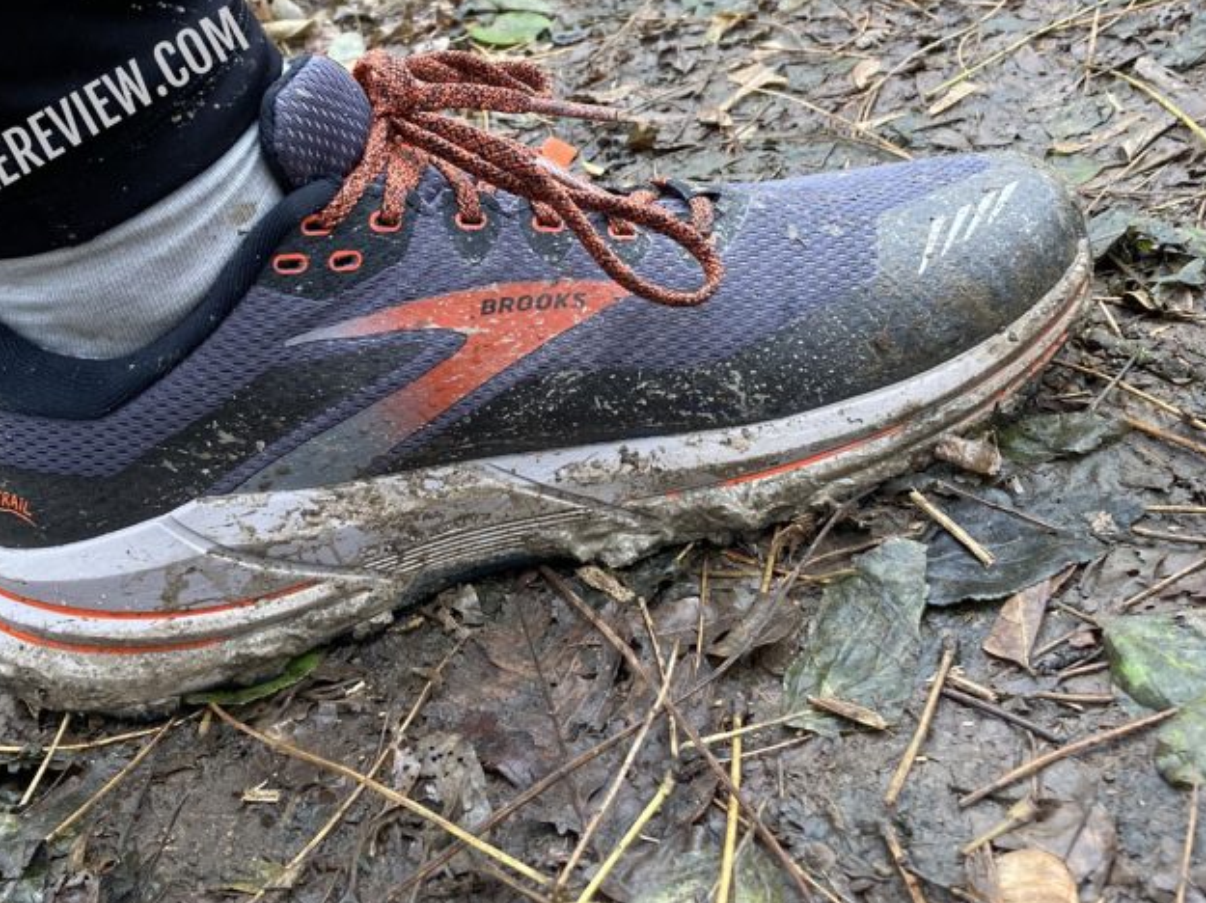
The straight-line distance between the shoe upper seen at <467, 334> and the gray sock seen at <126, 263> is 82 mm.
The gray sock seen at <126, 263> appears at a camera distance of 345 mm.
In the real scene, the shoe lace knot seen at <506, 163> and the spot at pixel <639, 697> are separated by 134 mm, point to point.
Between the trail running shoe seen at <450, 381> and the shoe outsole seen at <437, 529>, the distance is 40 mm.
